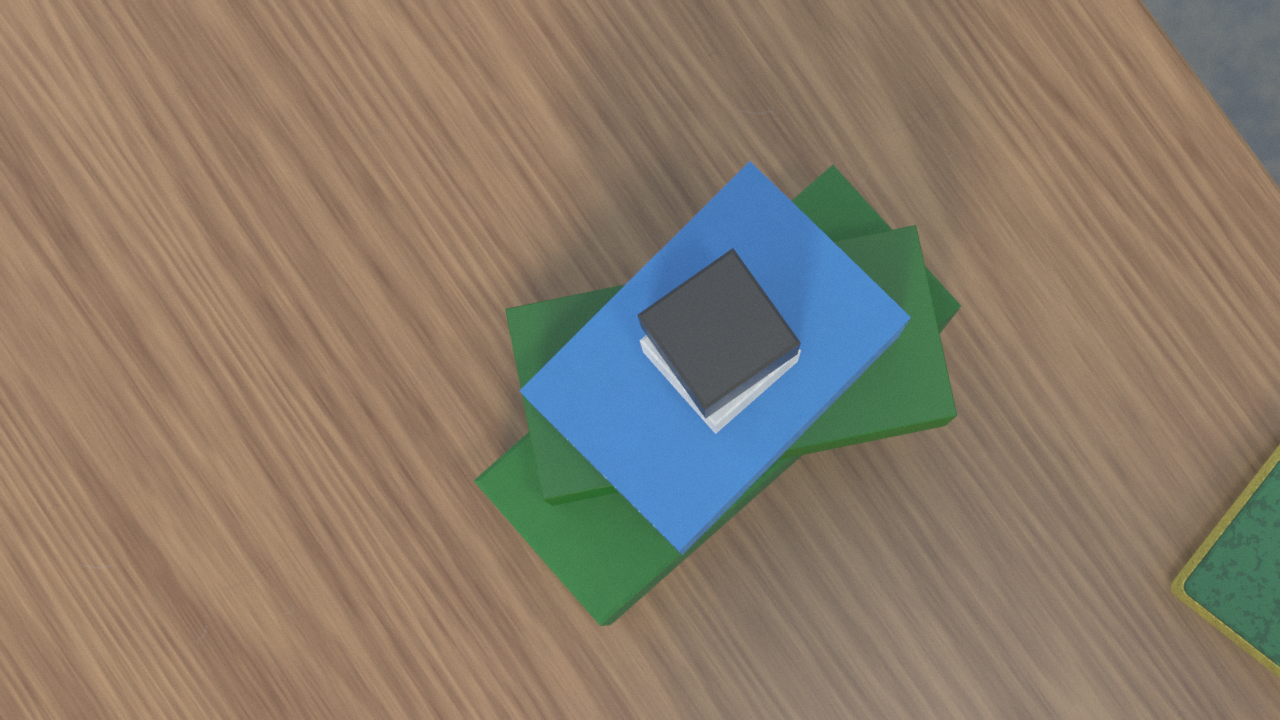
Which is more close to camera, the spot at (1070,146) or the cube @ (719,333)? Tell me briefly.
=> The cube @ (719,333).
Depth reading at the block @ (655,417)? Tell me briefly.
=> 671 mm.
Based on this photo, what's the distance between the block @ (655,417) and the cube @ (719,333)? Answer in a sentence.
=> It comes to 64 mm.
If I drew a straight line from the spot at (601,493) to the spot at (611,492), how long would it be? Tell me briefly.
=> About 6 mm, straight-line.
